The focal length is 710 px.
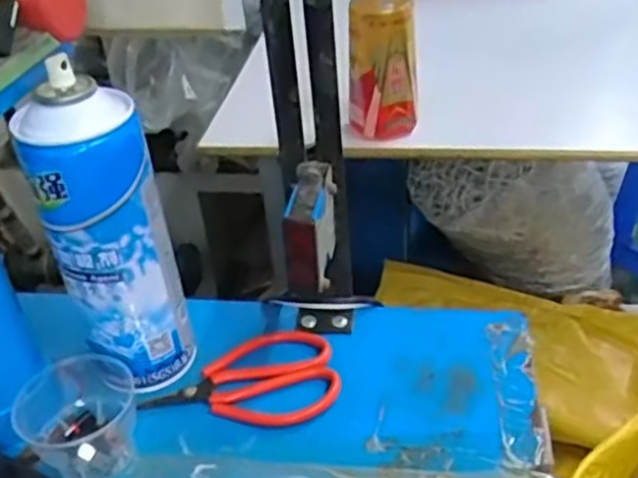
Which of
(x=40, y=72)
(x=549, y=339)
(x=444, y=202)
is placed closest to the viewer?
(x=40, y=72)

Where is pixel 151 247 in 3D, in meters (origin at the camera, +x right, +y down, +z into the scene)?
(-0.093, 0.005, 0.397)

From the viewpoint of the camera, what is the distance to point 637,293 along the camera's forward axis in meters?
1.761

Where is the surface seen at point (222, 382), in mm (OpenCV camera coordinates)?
(-61, 90, 444)

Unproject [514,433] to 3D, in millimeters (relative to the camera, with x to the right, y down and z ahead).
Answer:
(112, 111, 401)

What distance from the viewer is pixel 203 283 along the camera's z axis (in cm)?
162.6

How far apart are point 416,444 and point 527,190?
97.2cm

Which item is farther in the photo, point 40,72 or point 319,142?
point 319,142

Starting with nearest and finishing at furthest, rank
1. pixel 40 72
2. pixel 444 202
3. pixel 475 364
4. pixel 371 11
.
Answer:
pixel 40 72
pixel 475 364
pixel 371 11
pixel 444 202

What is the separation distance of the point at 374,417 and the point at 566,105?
1.115m

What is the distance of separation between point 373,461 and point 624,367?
3.286 feet

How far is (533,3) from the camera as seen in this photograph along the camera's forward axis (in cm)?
117.9

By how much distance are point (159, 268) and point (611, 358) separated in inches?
41.53

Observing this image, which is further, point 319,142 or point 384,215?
point 384,215

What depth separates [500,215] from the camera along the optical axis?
1.298 m

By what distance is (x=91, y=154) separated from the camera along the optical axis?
36.4cm

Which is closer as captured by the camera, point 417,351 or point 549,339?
point 417,351

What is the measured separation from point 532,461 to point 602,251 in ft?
4.144

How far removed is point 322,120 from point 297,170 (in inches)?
1.51

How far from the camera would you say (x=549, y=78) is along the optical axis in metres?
1.296

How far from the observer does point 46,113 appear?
35.5cm

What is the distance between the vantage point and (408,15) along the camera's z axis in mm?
704

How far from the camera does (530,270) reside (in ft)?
4.906
